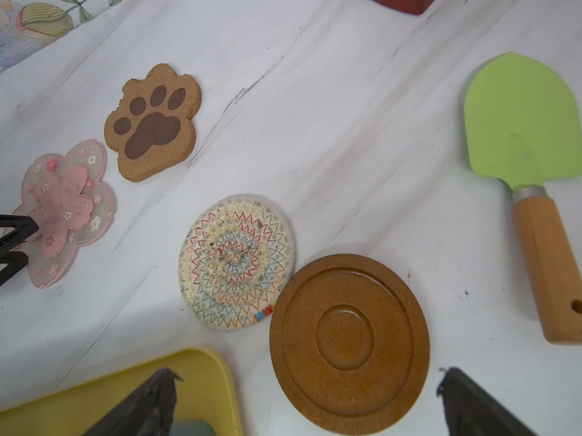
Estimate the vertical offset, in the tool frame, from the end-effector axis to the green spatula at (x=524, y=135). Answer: Up by 5.6 cm.
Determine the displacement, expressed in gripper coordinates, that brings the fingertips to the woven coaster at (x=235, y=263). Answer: Left by 5.5 cm, down by 3.8 cm and forward by 12.8 cm.
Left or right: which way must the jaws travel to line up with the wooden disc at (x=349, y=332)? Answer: Right.
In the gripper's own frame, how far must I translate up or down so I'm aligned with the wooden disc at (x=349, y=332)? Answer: Down by 6.1 cm.
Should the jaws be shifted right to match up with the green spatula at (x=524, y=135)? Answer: Yes.
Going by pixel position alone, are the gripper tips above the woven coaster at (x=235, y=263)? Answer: No.
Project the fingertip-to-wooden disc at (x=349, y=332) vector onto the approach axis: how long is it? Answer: 8.0 cm.
